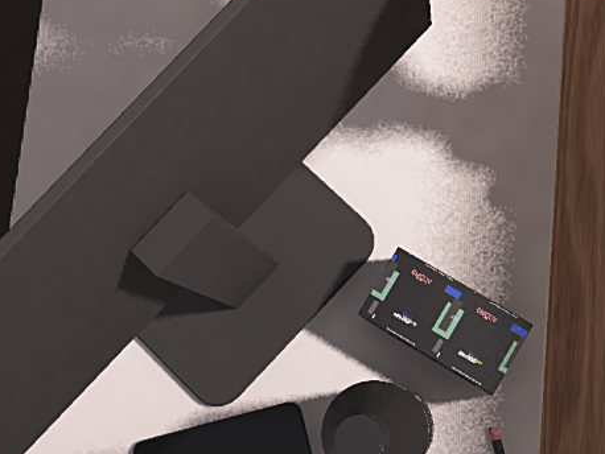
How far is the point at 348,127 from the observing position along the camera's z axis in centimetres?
101.1

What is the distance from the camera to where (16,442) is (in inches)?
33.75

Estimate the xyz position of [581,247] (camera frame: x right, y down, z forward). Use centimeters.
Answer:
(43.4, 3.2, 168.9)

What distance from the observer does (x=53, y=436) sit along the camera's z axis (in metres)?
1.006

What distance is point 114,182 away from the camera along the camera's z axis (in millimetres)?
628

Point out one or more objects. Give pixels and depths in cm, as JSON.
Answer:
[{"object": "box", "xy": [445, 321], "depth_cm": 89.8}, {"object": "monitor", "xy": [153, 214], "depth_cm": 71.8}, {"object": "bottle", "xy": [373, 434], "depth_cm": 66.9}]

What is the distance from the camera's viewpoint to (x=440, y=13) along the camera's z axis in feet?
3.331

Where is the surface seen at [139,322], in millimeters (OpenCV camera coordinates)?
(-130, 76, 878)

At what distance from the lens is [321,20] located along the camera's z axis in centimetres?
69.5

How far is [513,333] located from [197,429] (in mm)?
296

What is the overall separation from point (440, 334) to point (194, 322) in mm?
232

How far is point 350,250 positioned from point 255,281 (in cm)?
9.1

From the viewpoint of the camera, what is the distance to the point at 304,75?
0.748 meters

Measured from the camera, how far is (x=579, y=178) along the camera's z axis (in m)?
1.705
